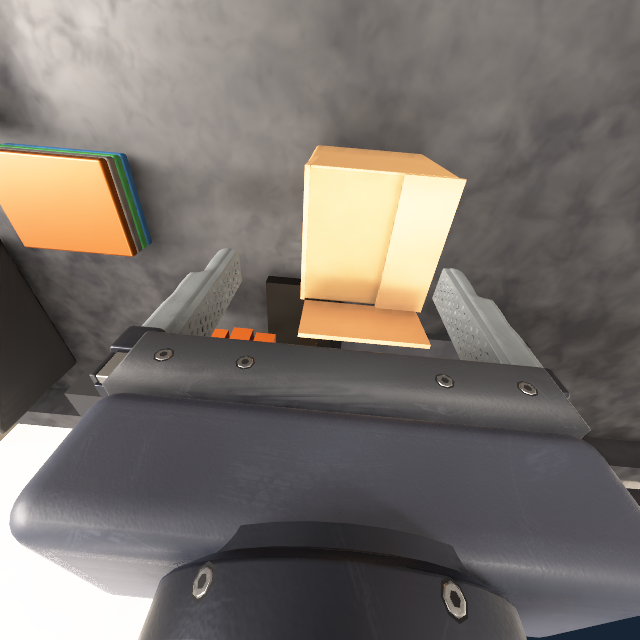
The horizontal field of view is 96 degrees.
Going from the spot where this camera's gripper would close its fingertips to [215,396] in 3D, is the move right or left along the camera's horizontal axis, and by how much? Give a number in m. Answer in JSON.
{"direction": "left", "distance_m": 0.034}

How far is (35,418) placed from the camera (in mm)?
584

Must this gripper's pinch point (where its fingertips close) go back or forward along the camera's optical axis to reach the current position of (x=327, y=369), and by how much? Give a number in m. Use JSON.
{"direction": "back", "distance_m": 0.089}

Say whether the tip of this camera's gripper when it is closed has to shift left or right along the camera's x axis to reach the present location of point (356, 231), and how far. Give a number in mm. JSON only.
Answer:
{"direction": "right", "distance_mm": 20}

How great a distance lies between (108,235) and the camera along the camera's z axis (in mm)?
346

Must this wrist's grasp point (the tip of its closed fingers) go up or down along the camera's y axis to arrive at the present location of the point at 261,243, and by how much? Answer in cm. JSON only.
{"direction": "up", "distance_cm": 7.9}

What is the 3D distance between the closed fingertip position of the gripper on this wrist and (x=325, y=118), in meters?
0.23

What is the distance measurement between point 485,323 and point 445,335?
37.8cm

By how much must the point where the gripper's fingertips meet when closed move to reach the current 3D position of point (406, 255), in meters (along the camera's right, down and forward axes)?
(0.064, -0.030, 0.087)

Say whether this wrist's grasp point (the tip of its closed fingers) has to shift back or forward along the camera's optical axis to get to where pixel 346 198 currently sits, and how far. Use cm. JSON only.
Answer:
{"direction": "forward", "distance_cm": 6.6}

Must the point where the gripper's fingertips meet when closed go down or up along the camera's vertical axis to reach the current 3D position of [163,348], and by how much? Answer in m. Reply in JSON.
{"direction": "down", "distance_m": 0.033}

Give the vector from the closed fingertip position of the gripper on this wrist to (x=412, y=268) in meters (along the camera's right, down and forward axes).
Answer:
(0.072, -0.020, 0.094)

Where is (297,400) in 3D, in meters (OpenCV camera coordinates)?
(-0.005, 0.018, 0.064)

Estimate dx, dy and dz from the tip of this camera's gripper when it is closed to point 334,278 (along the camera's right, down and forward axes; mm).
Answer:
(3, -14, 109)

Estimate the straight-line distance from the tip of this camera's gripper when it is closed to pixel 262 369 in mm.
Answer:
101

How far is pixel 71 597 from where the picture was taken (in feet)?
2.95

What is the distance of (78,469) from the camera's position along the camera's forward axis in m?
0.05

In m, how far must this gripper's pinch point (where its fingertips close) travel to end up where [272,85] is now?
0.25

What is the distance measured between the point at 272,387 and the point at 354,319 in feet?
0.66

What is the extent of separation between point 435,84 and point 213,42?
0.713ft
